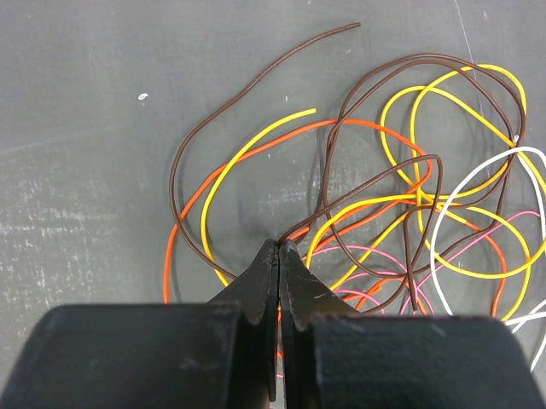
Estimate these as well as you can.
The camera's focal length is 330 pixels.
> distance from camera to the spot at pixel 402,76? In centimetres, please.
approximately 16.8 centimetres
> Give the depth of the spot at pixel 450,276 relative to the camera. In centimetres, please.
approximately 18.7 centimetres
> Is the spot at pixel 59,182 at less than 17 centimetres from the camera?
yes
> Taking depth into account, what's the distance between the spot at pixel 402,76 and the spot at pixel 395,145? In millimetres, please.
approximately 35 millimetres
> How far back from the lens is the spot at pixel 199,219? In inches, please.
approximately 6.0 inches
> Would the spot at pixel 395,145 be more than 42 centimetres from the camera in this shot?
no
